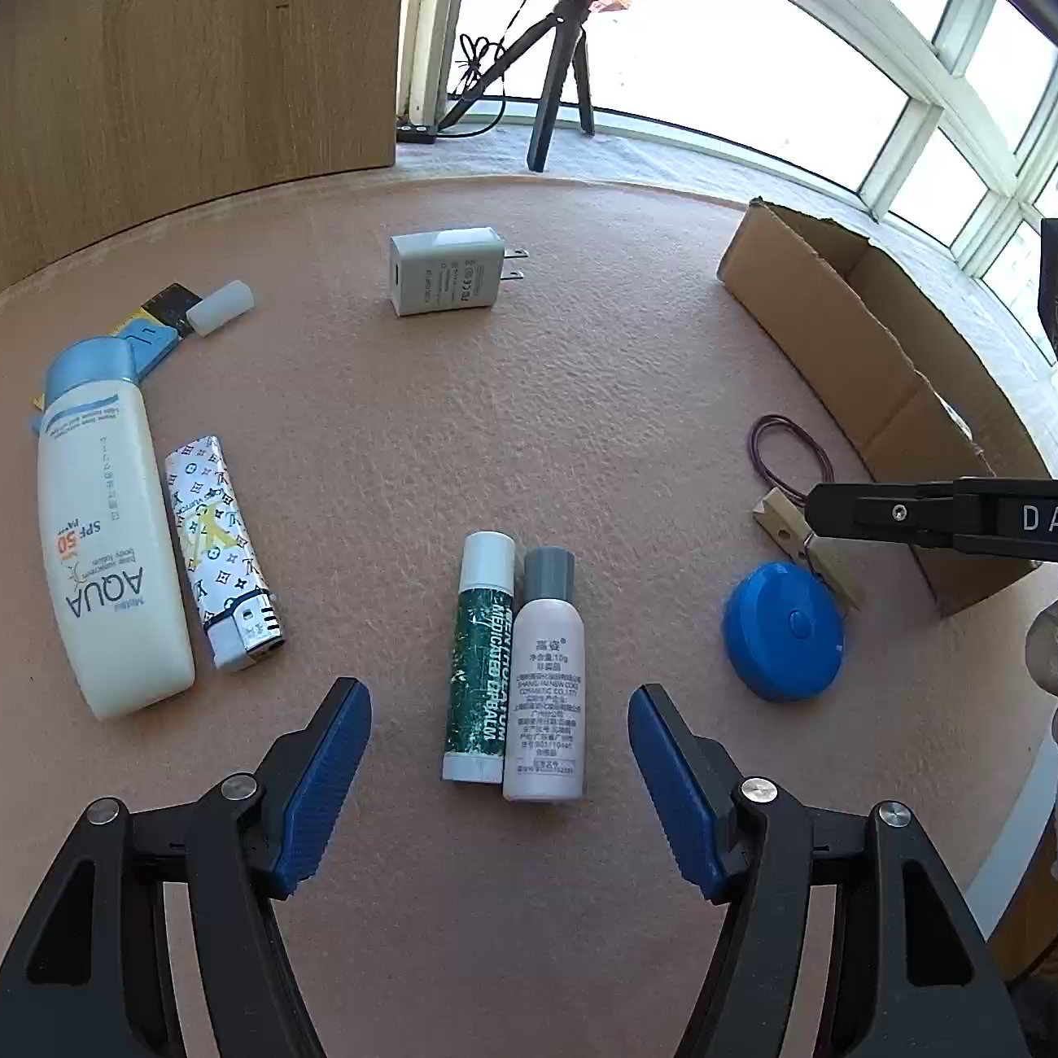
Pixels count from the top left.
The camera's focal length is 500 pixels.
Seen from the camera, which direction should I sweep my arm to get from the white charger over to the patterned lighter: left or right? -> Left.
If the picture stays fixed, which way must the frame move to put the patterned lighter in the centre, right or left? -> Left.
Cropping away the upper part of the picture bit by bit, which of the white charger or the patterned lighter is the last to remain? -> The patterned lighter.
